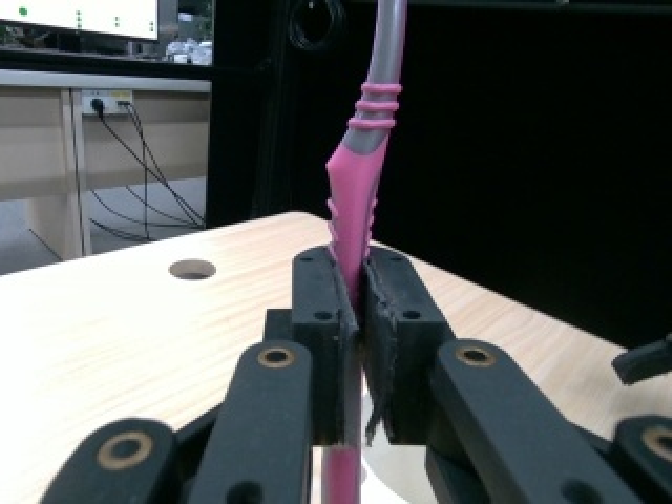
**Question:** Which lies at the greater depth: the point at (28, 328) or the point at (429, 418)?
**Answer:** The point at (28, 328)

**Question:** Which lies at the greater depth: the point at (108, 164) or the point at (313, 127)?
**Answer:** The point at (108, 164)

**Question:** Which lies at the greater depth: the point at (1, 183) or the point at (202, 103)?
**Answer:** The point at (202, 103)

